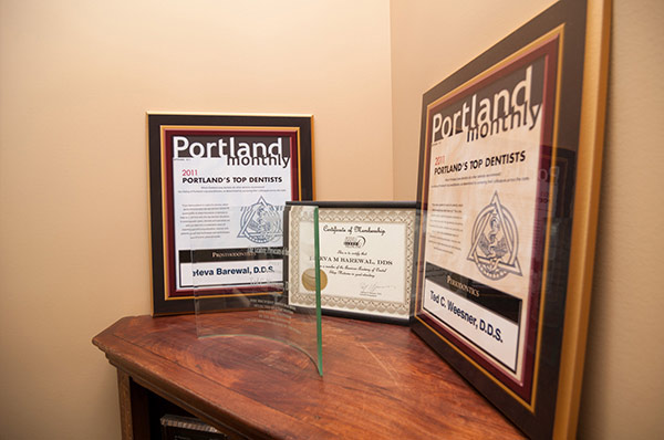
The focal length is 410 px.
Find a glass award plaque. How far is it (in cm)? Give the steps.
Position in the image: (259, 276)
Edges: (239, 206), (321, 374)
Span in pixels = sqrt((321 - 239)^2 + (374 - 206)^2) = 187 px
Real span ≈ 29.2 cm
Depth = focal length * real span / span in pixels = 410 * 29.2 / 187 = 64.0 cm
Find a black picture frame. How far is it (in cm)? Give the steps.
Position in the image: (164, 187)
Edges: (153, 313), (263, 116)
Span in pixels = sqrt((263 - 153)^2 + (313 - 116)^2) = 226 px
Real span ≈ 41.6 cm
Depth = focal length * real span / span in pixels = 410 * 41.6 / 226 = 75.5 cm
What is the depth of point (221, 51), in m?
0.787
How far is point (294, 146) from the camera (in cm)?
79.1
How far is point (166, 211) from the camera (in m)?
0.744
